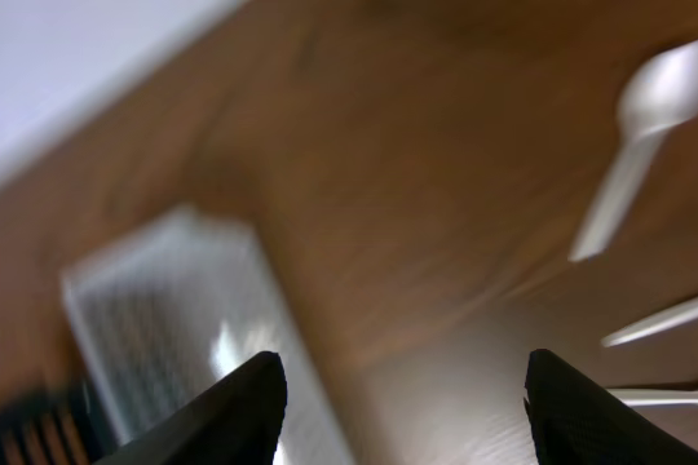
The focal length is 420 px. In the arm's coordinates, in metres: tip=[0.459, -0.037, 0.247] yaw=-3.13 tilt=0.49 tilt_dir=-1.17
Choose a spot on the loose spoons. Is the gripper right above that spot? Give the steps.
Loose spoons: at (648, 131)
Where the gripper would land: (461, 281)
Gap right in the image ~ 0.141 m
Gap up in the image ~ 0.118 m
Image right, in the arm's axes = (cos(yaw), sin(yaw)) = (cos(-3.13), sin(-3.13)) = (-1.000, -0.012)
Image up, in the arm's axes = (-sin(yaw), cos(yaw)) = (0.012, -1.000)
Move = gap right * image right + gap up * image up = 0.141 * (-1.000, -0.012) + 0.118 * (0.012, -1.000) = (-0.140, -0.120) m
Target = tip + move = (0.459, -0.037) + (-0.140, -0.120) = (0.319, -0.157) m
Distance to move = sqrt((-0.140)**2 + (-0.120)**2) = 0.184 m
Lined up (within 0.02 m)? 0.184 >= 0.02, so no
